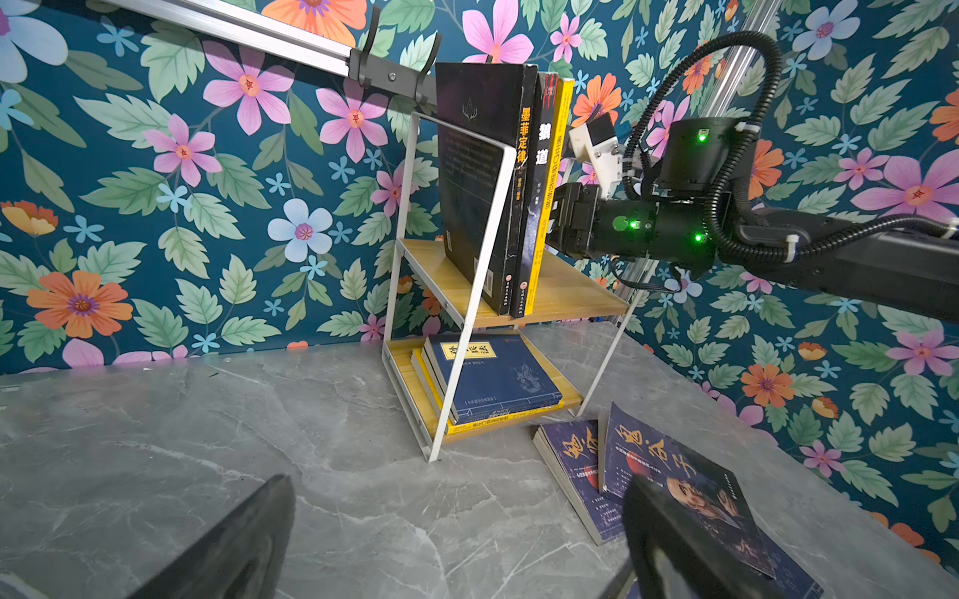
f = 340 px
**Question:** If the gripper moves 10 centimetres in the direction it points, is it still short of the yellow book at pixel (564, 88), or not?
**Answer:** Yep.

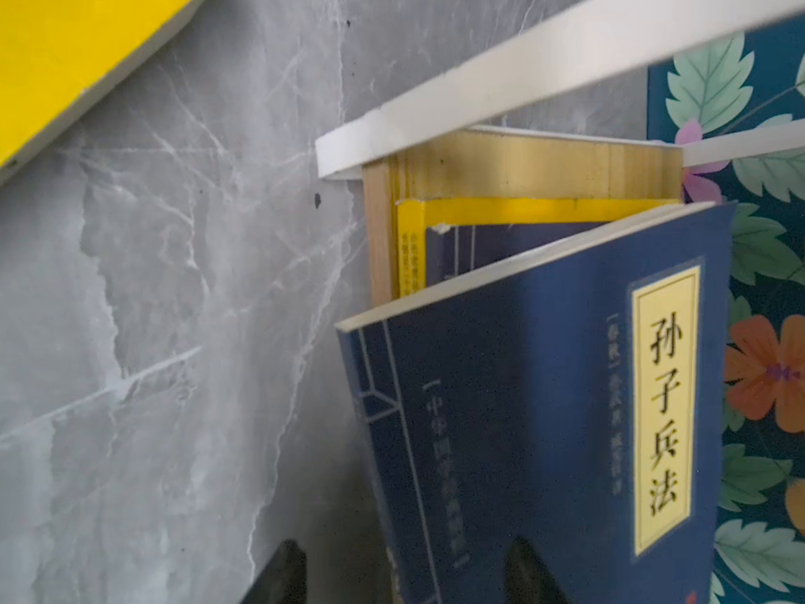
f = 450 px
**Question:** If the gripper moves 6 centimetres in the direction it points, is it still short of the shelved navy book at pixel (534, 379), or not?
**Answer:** Nope.

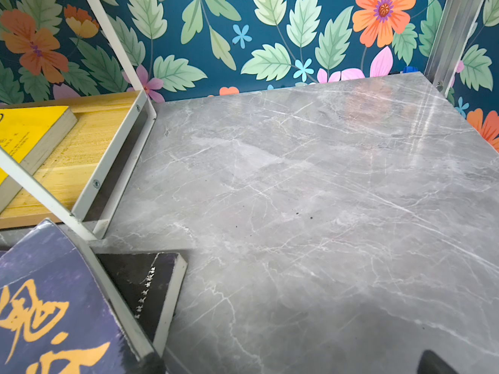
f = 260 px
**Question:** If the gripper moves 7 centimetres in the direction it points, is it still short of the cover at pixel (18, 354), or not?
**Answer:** Nope.

